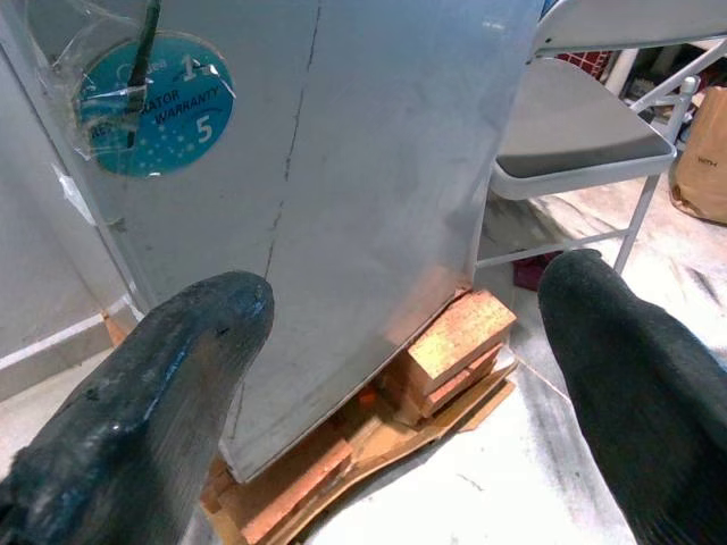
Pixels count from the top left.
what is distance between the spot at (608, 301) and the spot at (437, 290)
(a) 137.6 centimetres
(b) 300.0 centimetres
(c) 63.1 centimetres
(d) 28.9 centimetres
c
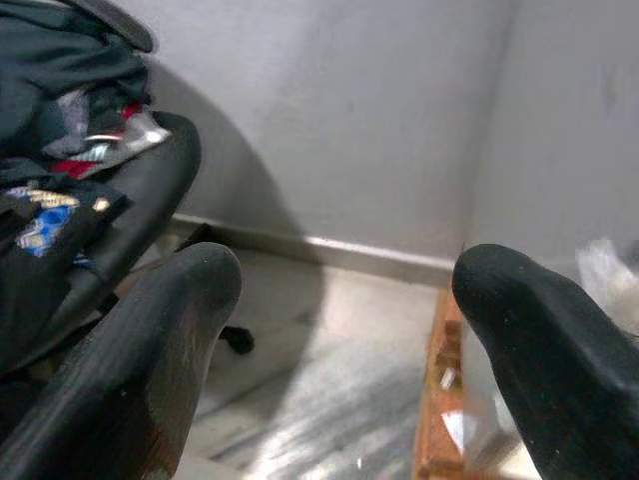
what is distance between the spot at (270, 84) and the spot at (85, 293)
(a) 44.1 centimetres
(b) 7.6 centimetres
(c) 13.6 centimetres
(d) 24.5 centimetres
a
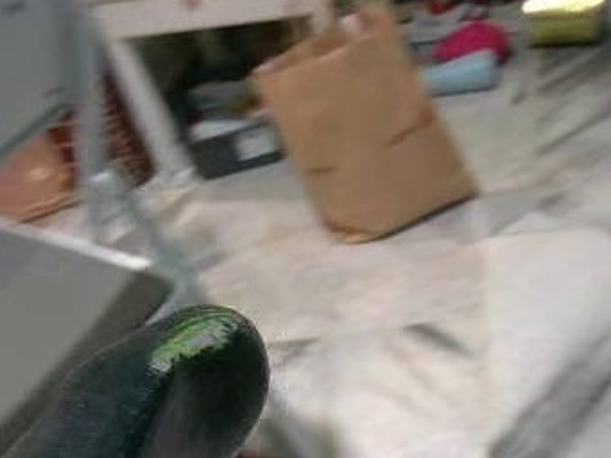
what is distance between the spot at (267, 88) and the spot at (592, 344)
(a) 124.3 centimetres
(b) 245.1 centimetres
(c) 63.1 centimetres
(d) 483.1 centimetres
c
